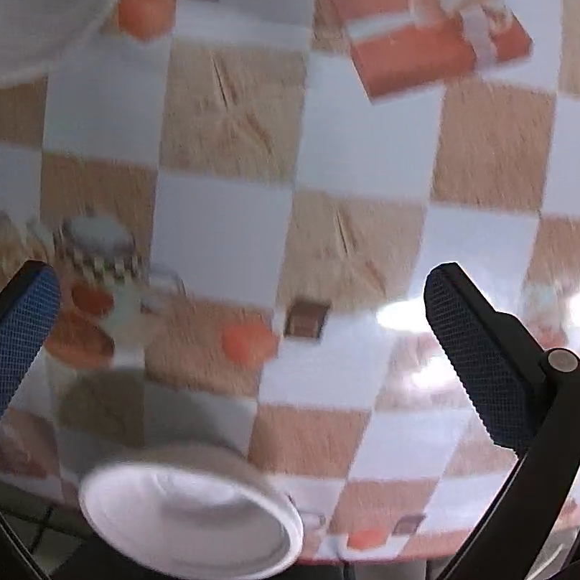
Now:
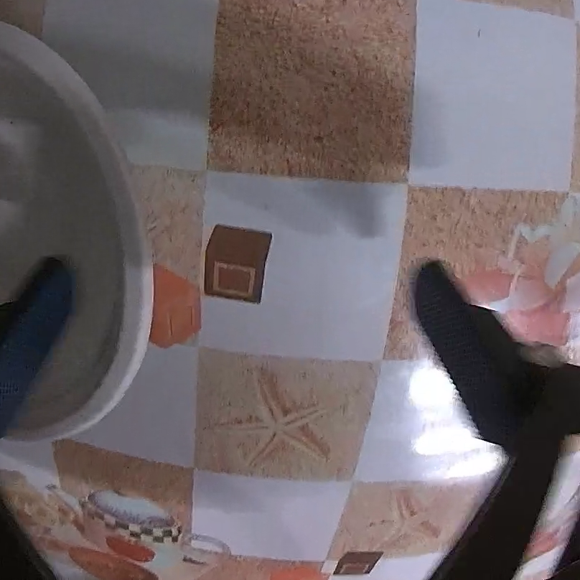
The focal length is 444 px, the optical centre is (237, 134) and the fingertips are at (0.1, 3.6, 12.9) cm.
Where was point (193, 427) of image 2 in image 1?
[161, 119]
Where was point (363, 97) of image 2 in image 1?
out of view
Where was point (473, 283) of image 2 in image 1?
out of view
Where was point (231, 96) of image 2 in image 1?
out of view
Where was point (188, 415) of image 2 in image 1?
[158, 109]
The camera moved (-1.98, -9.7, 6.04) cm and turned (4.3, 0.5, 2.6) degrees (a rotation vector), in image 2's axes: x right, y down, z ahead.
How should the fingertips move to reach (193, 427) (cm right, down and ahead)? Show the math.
In image 1: (161, 119)
Lens distortion: too large to triangulate
Estimated depth: about 13.3 cm
Right of the camera: about -1.6 cm
Down from the camera: about 10.5 cm
From the fingertips = (right, down, depth) - fingertips = (-1.6, 10.5, 13.3) - (0.1, 3.6, 12.9) = (-1.7, 6.9, 0.4) cm
Between the fingers? no
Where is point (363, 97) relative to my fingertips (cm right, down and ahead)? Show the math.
In image 1: out of view, so can't triangulate
Estimated depth: about 12.7 cm
Right of the camera = (x - centre x) * depth / focal length = (363 - 237) * 12.7 / 444 = 3.6 cm
Down from the camera = (y - centre y) * depth / focal length = (97 - 134) * 12.7 / 444 = -1.1 cm
From the fingertips = (right, down, depth) - fingertips = (3.6, -1.1, 12.7) - (0.1, 3.6, 12.9) = (3.5, -4.7, -0.2) cm
Between the fingers? no
